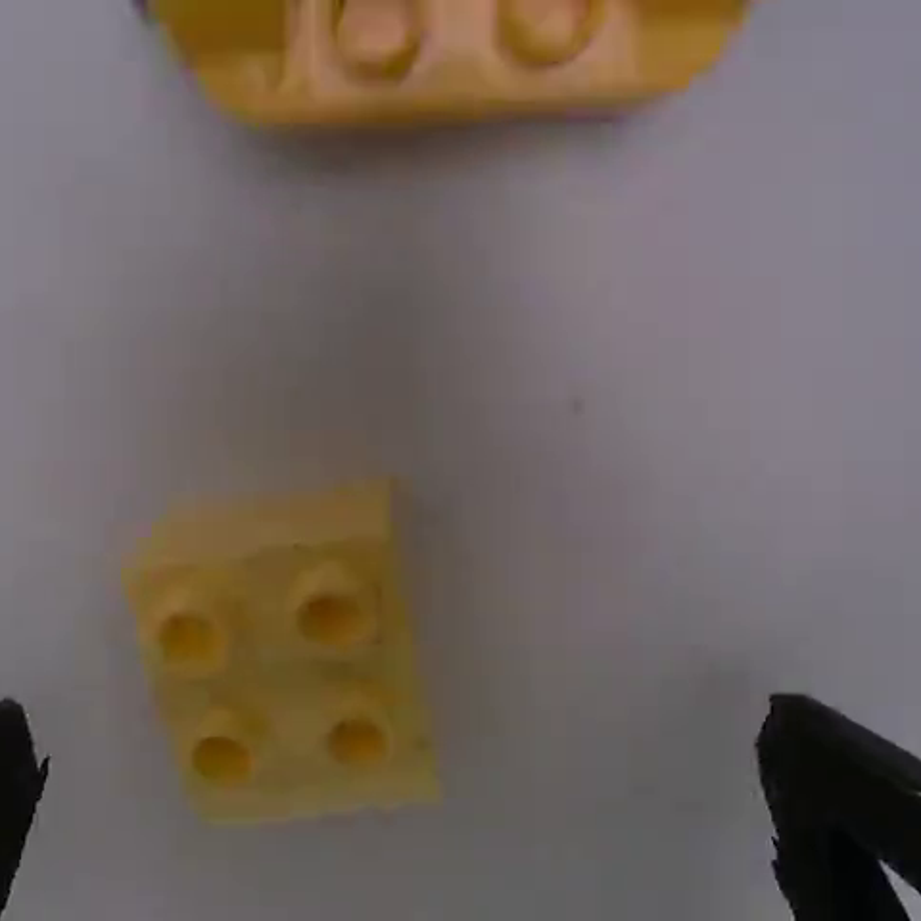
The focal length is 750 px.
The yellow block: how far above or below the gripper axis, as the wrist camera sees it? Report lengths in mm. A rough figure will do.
14 millimetres up in the wrist view.
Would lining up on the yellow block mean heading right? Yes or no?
No.
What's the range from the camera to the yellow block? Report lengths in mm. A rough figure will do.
I'd estimate 88 millimetres.
